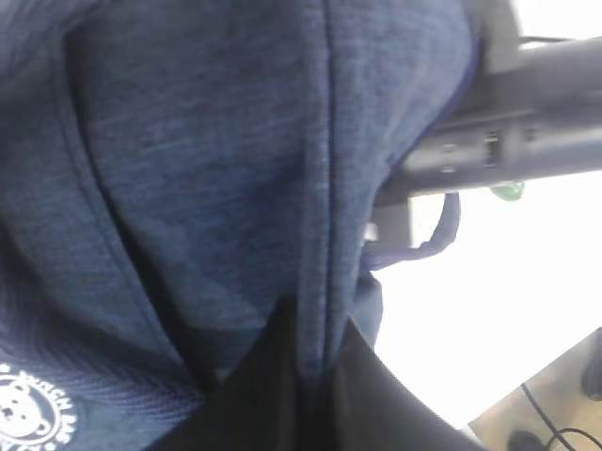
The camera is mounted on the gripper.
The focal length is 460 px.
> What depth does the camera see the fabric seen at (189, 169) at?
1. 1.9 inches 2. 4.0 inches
2. 4.0 inches
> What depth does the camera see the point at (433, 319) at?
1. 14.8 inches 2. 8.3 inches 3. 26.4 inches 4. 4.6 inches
1. 14.8 inches
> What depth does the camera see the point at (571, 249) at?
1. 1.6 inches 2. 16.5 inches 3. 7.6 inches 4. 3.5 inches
2. 16.5 inches
